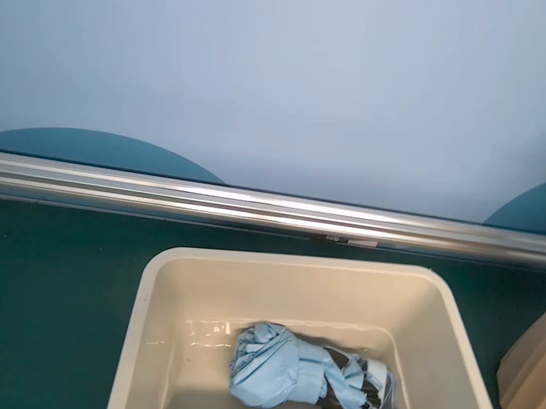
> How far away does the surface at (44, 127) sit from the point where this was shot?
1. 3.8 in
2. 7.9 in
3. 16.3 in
3
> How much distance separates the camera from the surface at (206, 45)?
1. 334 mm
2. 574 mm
1
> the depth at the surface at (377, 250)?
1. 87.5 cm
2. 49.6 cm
2
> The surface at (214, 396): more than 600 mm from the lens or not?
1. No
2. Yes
1
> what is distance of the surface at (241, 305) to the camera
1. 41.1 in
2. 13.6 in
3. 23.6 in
2
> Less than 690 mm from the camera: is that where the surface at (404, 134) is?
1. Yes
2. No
1
